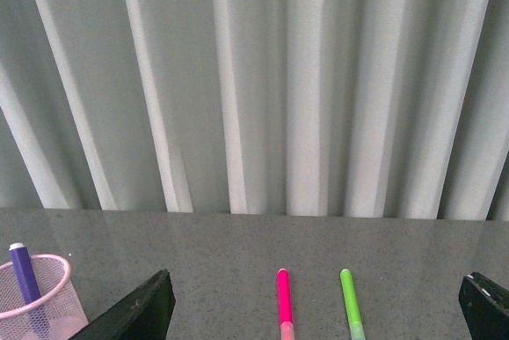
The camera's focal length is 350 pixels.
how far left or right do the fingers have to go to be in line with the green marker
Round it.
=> Right by 3 inches
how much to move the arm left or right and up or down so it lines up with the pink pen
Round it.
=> Left by 0 inches / down by 10 inches
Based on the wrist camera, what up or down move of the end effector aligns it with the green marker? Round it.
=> Down by 10 inches
